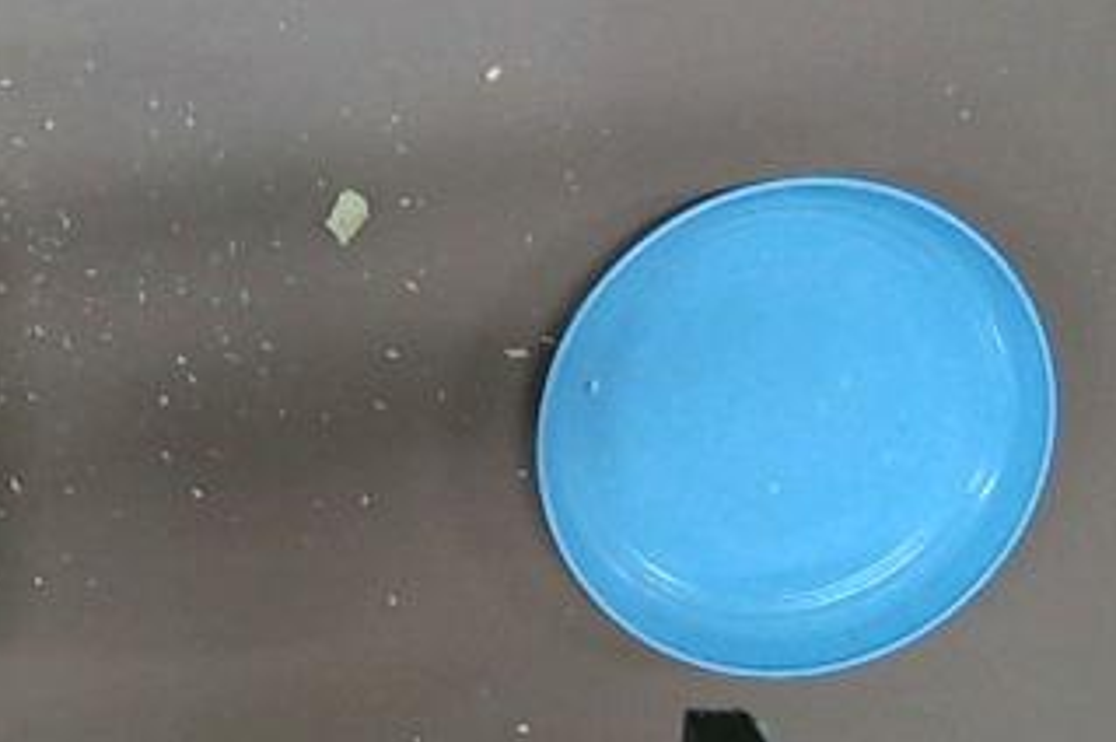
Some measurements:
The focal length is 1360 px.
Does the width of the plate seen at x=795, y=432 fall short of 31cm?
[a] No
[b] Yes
b
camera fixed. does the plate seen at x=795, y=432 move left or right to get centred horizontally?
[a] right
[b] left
b
